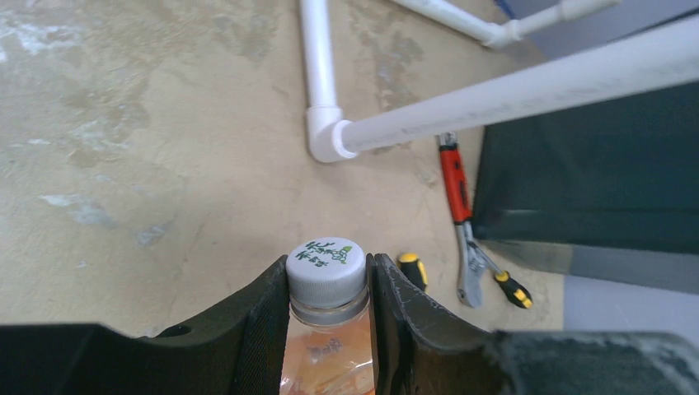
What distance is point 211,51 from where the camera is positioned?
0.28 meters

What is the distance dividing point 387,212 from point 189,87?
0.23 m

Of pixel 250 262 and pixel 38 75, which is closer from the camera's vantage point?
pixel 38 75

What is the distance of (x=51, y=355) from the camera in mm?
32

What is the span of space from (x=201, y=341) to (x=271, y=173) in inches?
10.21

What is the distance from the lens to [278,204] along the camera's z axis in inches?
12.40

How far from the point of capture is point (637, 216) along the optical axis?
0.35 meters

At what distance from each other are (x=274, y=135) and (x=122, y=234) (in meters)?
0.14

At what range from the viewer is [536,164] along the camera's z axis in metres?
0.46

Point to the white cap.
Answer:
(327,265)

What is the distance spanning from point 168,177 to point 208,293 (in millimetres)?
93

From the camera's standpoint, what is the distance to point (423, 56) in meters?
0.46

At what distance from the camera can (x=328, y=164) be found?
1.162 ft

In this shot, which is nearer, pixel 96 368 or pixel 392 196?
pixel 96 368

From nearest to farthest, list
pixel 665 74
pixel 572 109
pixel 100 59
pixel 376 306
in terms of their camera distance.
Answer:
pixel 376 306
pixel 665 74
pixel 100 59
pixel 572 109

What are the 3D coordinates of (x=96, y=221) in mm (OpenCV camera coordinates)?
(-167, 15, 228)

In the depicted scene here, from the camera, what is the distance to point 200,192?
0.27 meters

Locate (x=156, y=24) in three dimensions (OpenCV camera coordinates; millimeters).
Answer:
(-145, -128, 257)
